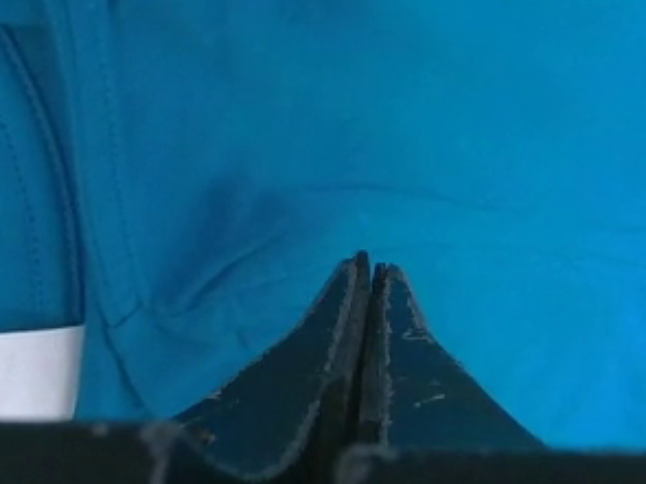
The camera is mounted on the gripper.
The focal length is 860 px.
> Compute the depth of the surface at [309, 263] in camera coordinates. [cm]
around 22 cm
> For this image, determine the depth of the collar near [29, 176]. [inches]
around 7 in
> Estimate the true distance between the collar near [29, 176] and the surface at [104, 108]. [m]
around 0.02 m
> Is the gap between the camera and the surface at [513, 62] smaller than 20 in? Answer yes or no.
yes
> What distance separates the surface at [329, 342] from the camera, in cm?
around 10 cm
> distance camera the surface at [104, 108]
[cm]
around 18 cm
